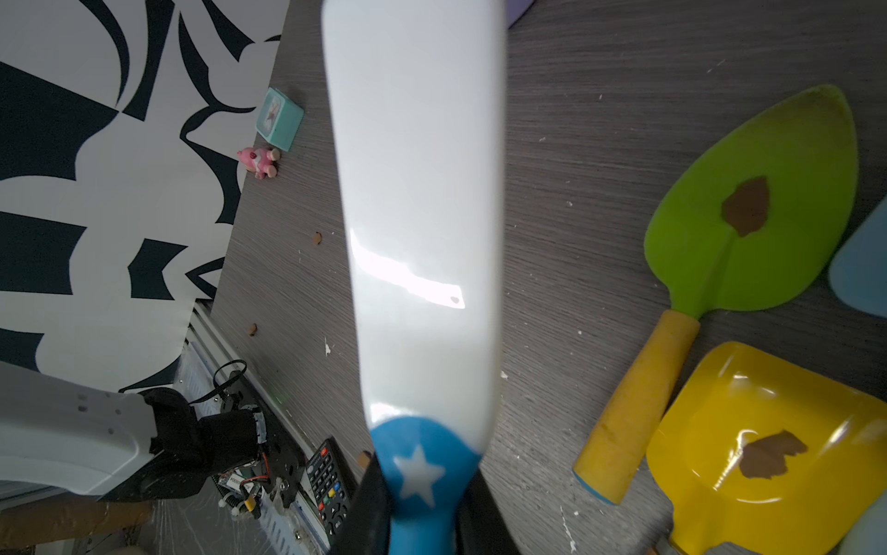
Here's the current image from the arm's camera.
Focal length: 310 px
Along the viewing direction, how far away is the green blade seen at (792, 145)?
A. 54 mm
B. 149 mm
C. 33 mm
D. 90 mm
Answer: B.
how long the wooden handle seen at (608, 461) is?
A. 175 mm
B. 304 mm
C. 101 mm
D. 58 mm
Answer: C.
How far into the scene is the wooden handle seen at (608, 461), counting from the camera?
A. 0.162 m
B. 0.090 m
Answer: A.
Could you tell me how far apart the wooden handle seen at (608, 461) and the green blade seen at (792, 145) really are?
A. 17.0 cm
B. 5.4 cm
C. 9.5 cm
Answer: A.
